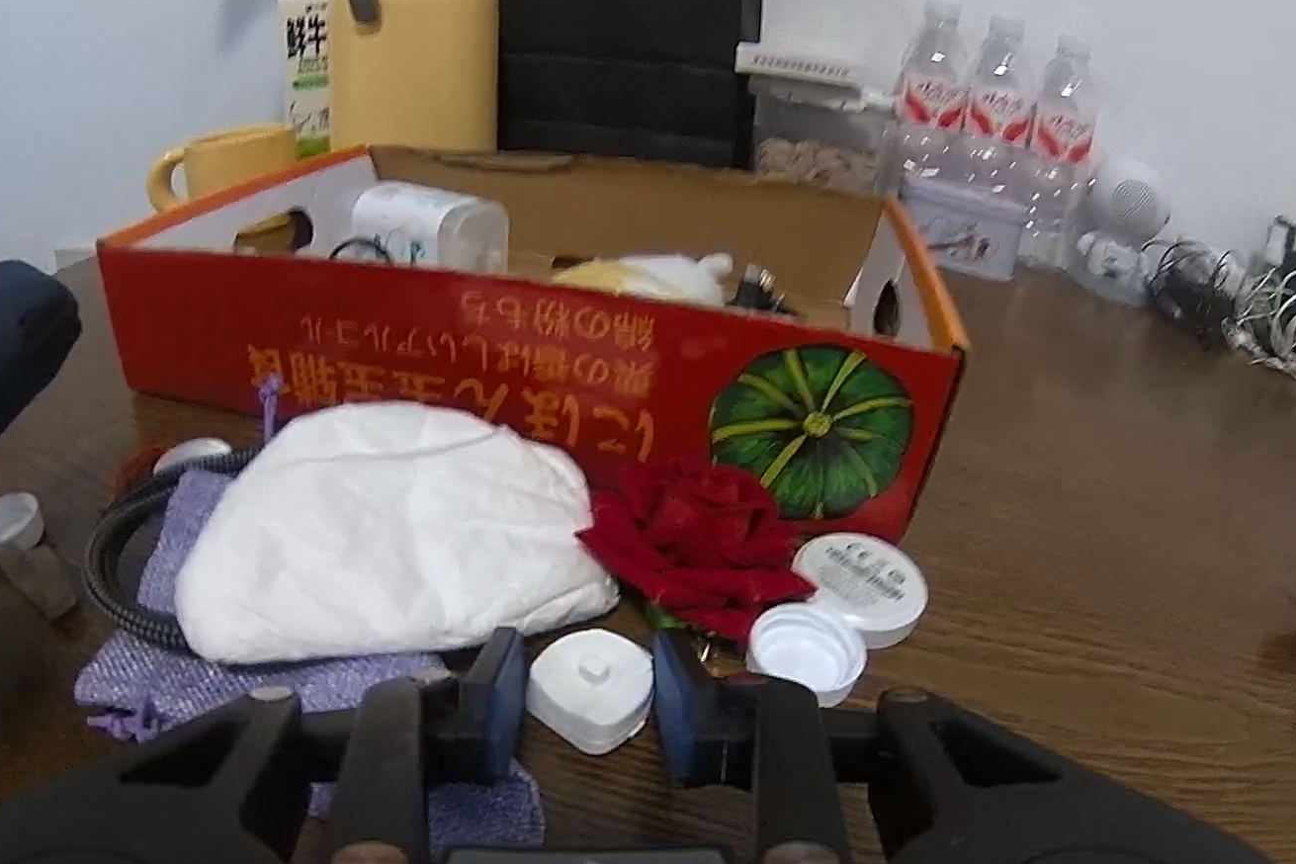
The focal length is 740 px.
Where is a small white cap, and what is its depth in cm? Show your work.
Location: (590, 689)
Endpoints: (544, 649), (645, 725)
Span in pixels = √((645 - 544)² + (725 - 649)²) = 126 px
True span ≈ 2.9 cm
Distance = focal length × true span / span in pixels = 740 × 2.9 / 126 = 17.0 cm
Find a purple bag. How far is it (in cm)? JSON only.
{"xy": [193, 674], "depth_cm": 14.8}
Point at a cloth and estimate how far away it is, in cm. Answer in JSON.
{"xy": [400, 541], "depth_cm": 17.0}
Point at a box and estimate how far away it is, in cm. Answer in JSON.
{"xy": [489, 373], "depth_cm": 22.6}
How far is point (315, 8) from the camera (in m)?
0.547
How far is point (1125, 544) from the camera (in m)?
0.230
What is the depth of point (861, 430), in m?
0.199
